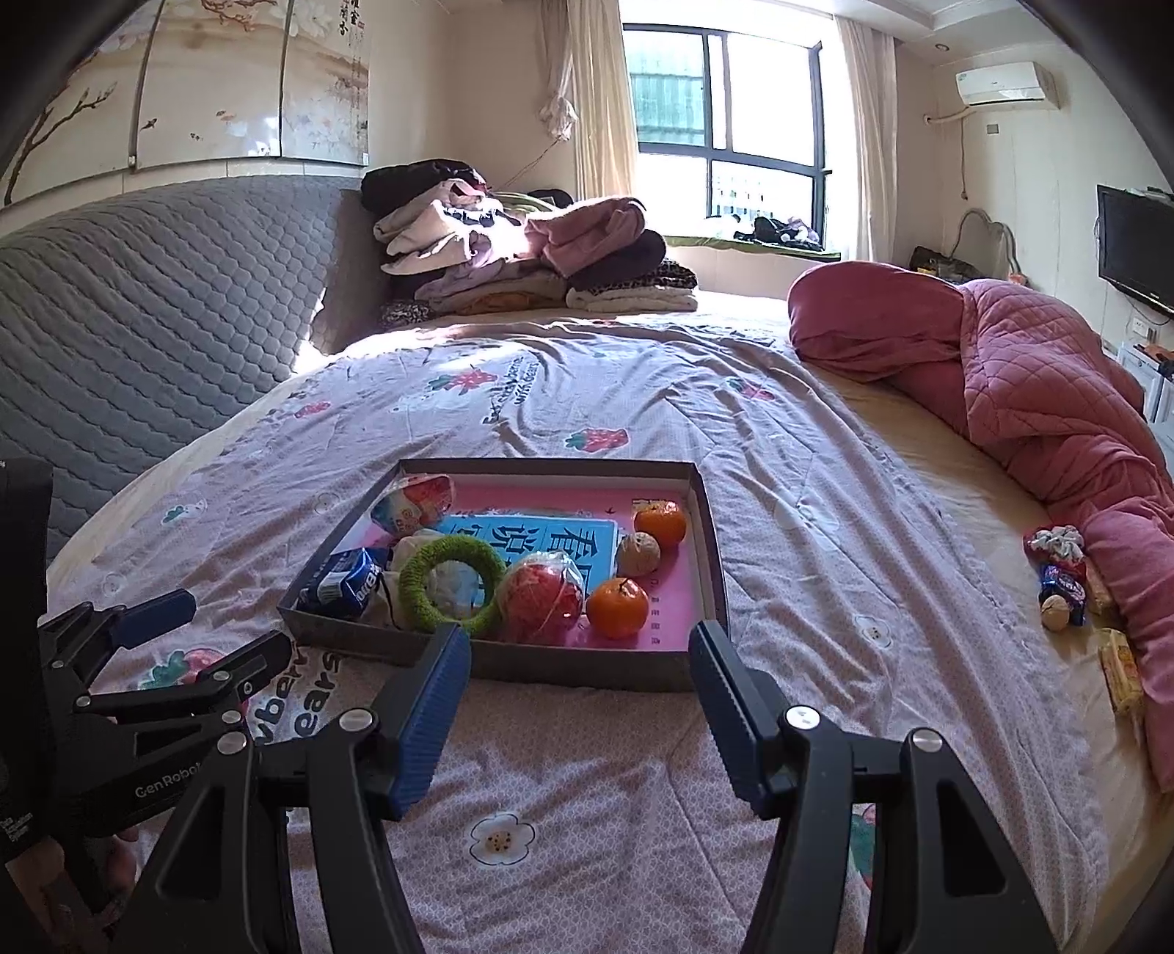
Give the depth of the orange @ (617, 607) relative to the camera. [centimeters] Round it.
~26 cm.
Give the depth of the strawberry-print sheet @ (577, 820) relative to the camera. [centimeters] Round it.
~18 cm.
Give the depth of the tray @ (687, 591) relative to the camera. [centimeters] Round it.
~31 cm.
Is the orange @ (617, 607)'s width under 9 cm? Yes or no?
Yes.
